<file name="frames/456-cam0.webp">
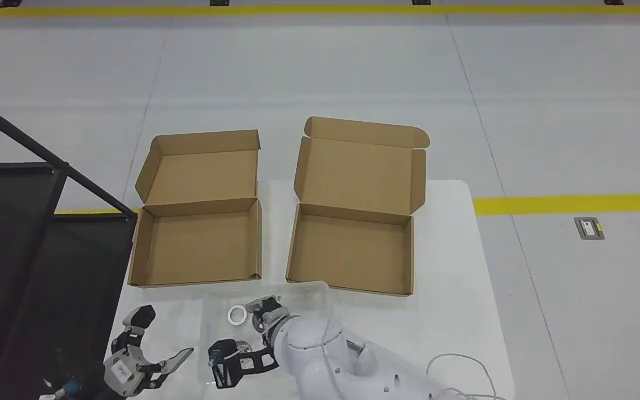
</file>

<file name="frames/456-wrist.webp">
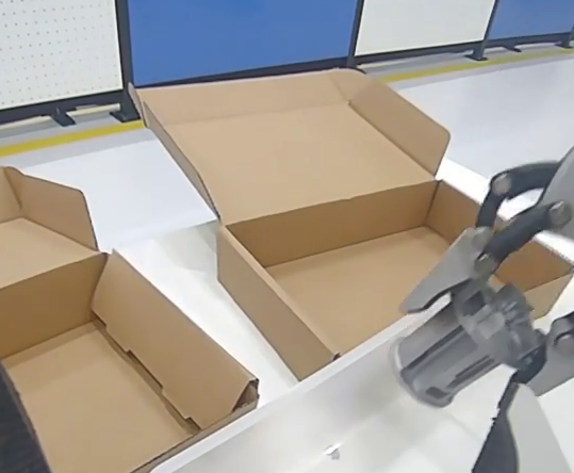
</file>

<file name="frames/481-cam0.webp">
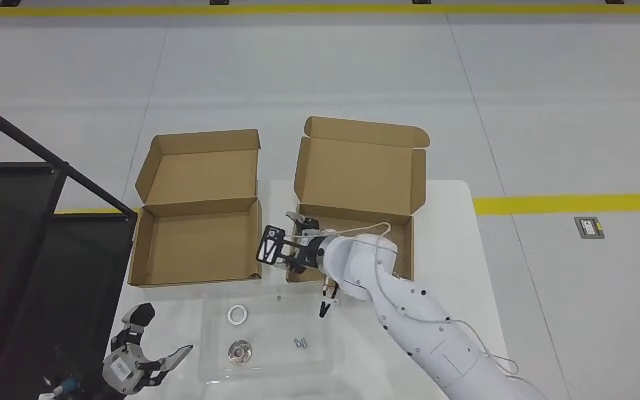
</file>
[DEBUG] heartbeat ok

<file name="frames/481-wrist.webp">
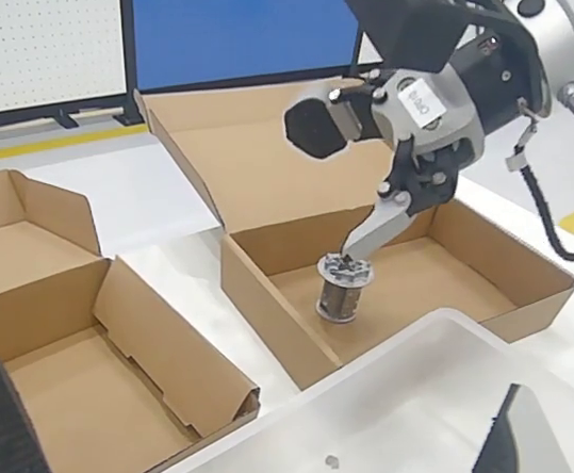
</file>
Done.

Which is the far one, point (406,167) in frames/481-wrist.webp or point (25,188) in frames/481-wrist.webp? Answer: Point (25,188) in frames/481-wrist.webp
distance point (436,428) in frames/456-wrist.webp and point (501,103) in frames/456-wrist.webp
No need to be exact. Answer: About 283 cm
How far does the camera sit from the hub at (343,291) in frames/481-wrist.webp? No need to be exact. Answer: About 51 cm
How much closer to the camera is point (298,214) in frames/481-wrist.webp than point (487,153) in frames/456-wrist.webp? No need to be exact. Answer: 182 cm
